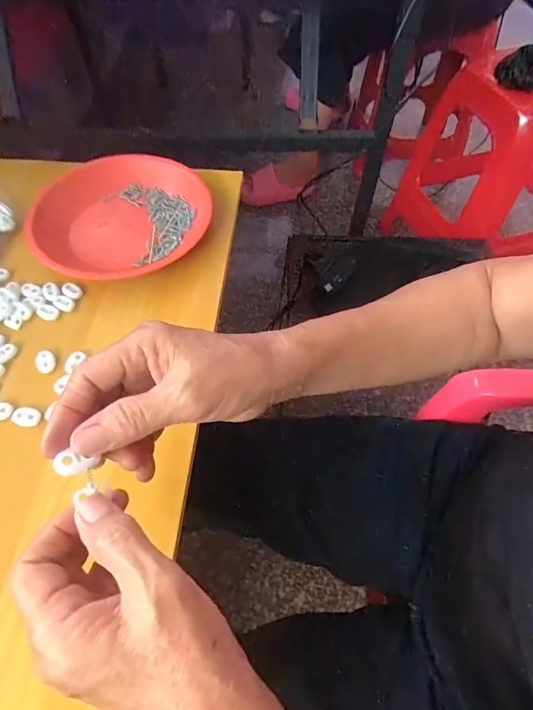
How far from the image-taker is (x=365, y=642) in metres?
0.384

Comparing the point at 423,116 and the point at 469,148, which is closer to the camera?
the point at 469,148

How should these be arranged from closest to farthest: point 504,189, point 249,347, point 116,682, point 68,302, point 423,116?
point 116,682
point 249,347
point 68,302
point 504,189
point 423,116

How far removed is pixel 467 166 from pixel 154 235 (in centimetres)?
105.7

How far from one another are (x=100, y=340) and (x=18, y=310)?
8.5cm

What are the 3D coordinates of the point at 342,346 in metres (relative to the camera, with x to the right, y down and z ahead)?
(0.051, -0.006, 0.278)

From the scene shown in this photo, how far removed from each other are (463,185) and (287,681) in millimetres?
1327

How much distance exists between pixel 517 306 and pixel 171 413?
255mm

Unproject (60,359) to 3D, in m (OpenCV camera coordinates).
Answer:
(-0.189, 0.004, 0.377)

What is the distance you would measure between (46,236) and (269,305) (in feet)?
2.360

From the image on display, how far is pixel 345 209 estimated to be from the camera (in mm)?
1282

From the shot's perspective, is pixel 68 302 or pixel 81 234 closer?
pixel 68 302

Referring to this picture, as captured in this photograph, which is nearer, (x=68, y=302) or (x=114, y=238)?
(x=68, y=302)

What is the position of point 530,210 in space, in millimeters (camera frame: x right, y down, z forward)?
(739, -404, 1151)

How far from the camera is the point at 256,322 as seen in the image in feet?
3.586

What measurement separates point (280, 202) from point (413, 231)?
0.412m

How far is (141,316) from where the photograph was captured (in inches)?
17.05

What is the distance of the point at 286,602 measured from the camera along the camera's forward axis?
73.2 cm

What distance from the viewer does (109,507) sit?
0.690ft

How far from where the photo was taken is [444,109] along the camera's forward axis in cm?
99.6

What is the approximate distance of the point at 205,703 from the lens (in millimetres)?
166

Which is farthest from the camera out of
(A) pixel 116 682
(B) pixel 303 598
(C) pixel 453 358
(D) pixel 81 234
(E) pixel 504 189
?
(E) pixel 504 189

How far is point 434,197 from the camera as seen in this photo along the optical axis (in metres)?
1.318
